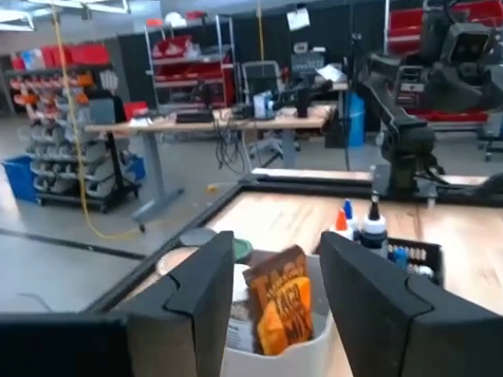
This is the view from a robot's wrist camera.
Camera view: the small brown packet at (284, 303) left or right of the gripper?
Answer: right
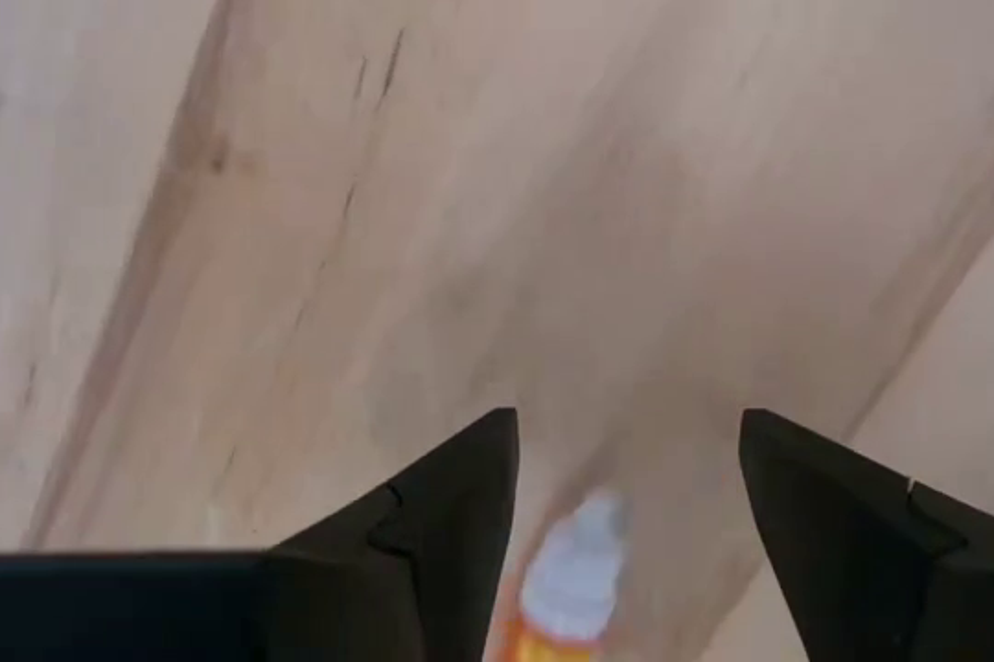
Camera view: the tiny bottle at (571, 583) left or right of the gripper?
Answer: left
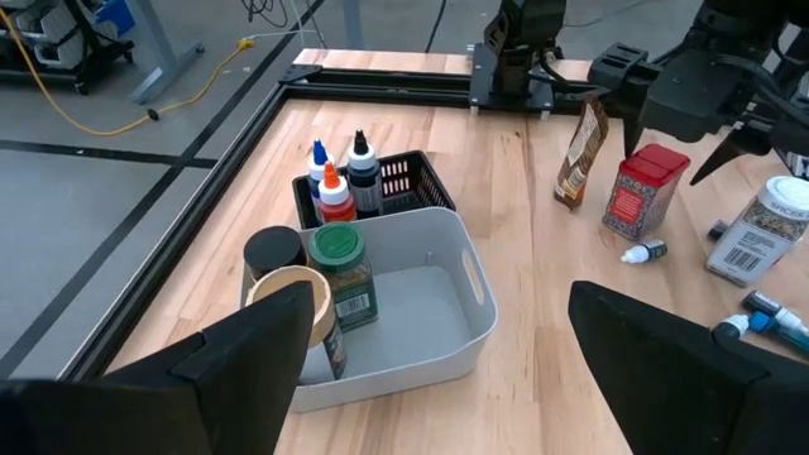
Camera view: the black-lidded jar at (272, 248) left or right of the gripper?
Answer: left
